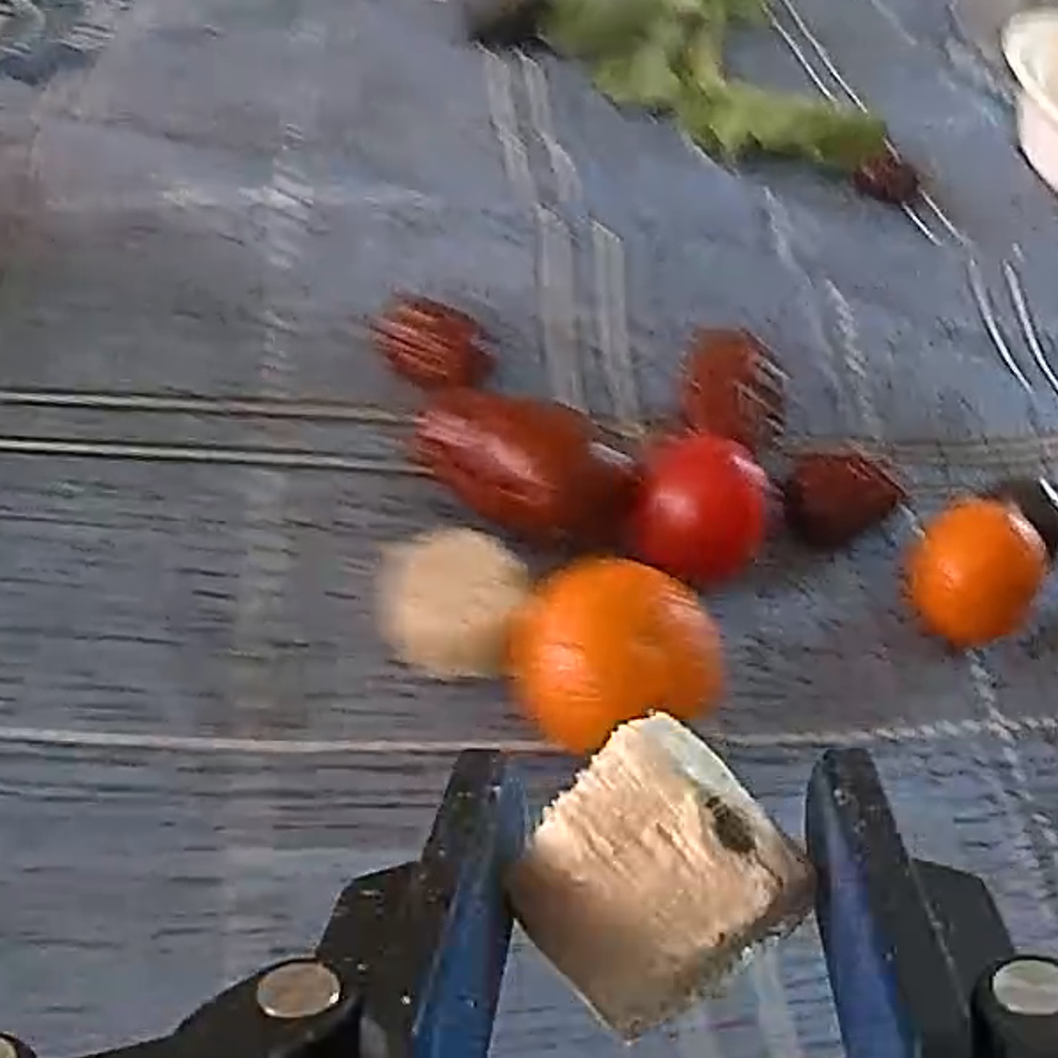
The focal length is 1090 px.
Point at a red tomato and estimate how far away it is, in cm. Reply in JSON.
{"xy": [702, 509], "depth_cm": 21.9}
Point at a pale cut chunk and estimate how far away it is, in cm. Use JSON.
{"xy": [663, 890], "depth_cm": 10.2}
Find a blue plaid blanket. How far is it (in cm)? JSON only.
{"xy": [176, 722], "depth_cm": 17.5}
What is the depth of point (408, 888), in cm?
9.3
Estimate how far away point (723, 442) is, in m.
0.227
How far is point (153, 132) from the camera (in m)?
0.300
